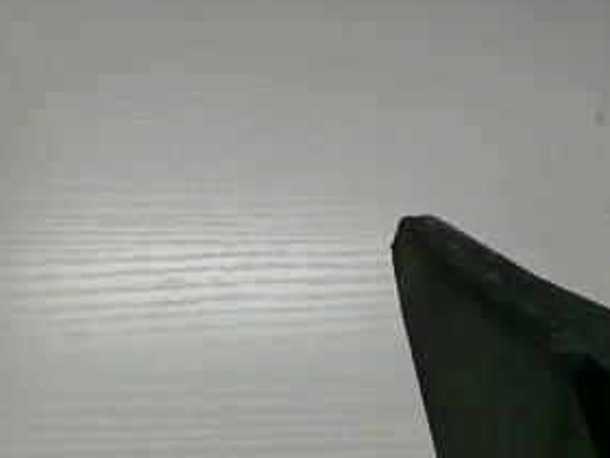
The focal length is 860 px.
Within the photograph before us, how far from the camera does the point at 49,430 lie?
0.296 metres

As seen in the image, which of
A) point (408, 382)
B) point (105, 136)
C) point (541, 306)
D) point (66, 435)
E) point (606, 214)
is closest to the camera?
point (541, 306)

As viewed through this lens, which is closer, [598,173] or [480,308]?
[480,308]

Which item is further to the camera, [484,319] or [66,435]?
[66,435]

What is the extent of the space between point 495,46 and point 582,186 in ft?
0.261

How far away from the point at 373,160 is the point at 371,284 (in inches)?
2.20

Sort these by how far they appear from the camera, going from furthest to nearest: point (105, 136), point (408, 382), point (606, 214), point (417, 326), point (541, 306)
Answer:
point (606, 214) → point (408, 382) → point (105, 136) → point (417, 326) → point (541, 306)

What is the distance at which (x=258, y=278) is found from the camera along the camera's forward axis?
345 millimetres

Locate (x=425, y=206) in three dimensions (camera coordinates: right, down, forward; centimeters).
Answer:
(5.2, -1.1, 38.9)

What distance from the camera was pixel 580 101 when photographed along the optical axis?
0.447 meters

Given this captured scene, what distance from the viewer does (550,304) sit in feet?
0.345

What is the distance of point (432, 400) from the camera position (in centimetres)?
13.5

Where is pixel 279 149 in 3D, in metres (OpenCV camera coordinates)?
(-0.011, -0.034, 0.364)

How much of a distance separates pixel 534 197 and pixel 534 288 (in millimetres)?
317

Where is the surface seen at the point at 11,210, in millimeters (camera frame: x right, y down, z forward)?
(-109, -6, 307)

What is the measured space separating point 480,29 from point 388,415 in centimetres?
19.6

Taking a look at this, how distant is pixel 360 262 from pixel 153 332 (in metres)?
0.095

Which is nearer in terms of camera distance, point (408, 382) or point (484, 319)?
point (484, 319)

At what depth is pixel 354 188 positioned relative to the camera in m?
0.375

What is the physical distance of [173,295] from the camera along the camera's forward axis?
327mm

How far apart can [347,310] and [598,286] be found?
13.3 centimetres

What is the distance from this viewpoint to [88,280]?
0.314m

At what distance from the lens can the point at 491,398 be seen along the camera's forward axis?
11.0 centimetres
